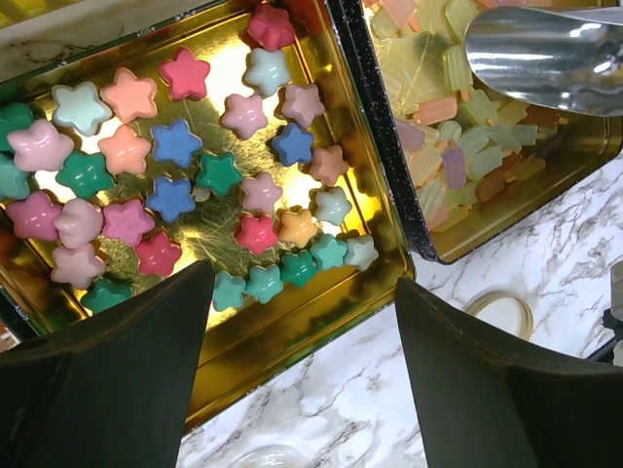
> By how much should the gripper move forward to bring its tips level with the metal scoop (cm)? Roughly is fine. Answer in JSON.
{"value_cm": 13}
> Q: lateral offset of the metal scoop from the end effector's fingertips. Use cm. Roughly is fine. Answer in JSON. Use signs: + is right.
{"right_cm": 14}
> What side-to-side motion aligns the claw with the gold tin at 251,343 (cm)? Roughly is fine. Answer in JSON. Count right as positive.
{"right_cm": -3}
> How far is the gold tin at 251,343 in front of your fingers, counting only the gripper's forward direction (cm)? Roughly is fine. Answer in JSON.
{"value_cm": 2}
